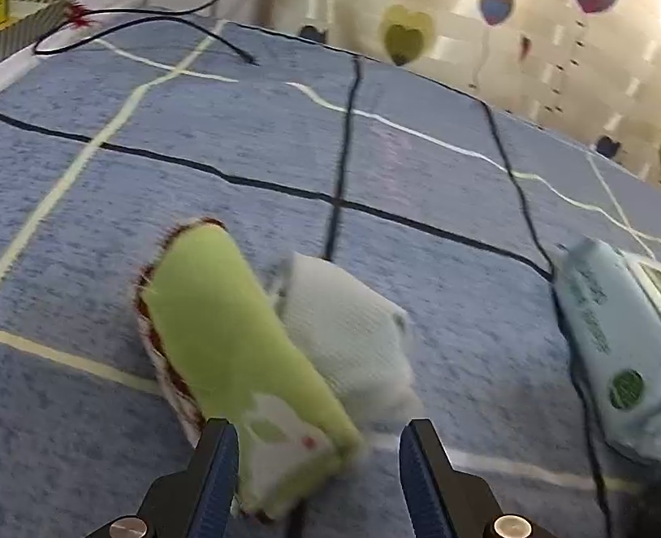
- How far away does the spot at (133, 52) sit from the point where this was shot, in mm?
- 406 mm.
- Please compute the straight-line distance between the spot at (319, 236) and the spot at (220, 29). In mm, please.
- 343 mm.
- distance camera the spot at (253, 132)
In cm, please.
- 35.5 cm.
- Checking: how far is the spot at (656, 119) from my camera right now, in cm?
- 62.3 cm.
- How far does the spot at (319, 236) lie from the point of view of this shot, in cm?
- 29.2 cm.
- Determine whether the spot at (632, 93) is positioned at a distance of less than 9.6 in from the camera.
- No.
